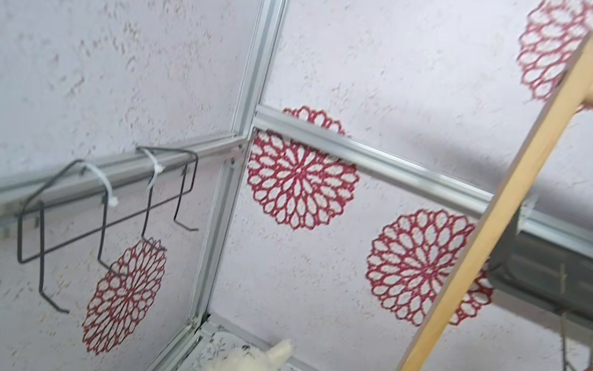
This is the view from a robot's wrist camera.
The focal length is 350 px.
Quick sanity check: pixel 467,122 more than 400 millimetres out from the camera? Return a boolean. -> True
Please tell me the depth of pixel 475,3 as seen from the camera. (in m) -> Depth: 0.507 metres.
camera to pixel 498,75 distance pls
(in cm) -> That's 51.3 centimetres.
